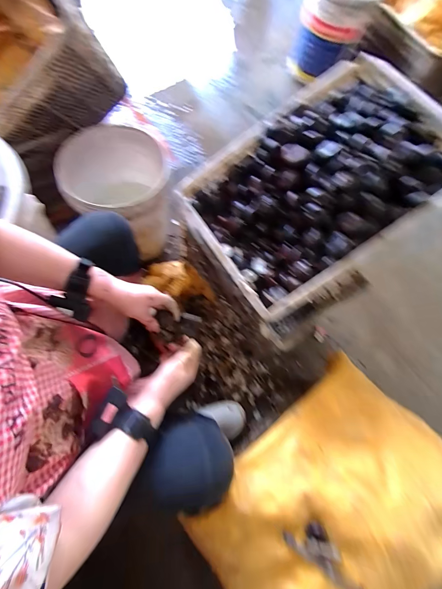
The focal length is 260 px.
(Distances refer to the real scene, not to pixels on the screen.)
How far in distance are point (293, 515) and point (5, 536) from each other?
1.645 feet

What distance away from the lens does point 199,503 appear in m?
0.420

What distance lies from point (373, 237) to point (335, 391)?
34.6 cm

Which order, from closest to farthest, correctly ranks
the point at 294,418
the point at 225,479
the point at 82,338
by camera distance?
the point at 225,479 < the point at 82,338 < the point at 294,418

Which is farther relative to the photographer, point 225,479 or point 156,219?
point 156,219

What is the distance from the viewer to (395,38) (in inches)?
49.56

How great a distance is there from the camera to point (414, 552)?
519 millimetres

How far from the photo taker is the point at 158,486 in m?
0.389

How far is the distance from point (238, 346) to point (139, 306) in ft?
1.658

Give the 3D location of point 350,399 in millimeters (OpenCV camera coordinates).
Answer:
(284, 234, 620)

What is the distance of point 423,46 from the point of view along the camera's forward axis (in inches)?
48.97

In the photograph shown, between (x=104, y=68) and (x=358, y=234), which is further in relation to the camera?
(x=104, y=68)

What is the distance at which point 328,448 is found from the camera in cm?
57.6

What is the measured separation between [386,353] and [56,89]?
4.553 feet

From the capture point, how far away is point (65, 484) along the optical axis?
1.118ft

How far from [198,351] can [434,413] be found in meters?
1.080

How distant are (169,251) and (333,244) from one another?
0.688 m

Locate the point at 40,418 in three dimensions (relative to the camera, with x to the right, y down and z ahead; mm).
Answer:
(-236, 161, 327)

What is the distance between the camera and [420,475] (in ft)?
1.843

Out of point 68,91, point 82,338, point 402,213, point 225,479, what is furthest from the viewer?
point 68,91

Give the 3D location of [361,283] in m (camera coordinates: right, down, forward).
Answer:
(0.390, -0.033, 0.784)

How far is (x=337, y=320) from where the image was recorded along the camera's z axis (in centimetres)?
104.5

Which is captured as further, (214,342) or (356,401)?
(214,342)
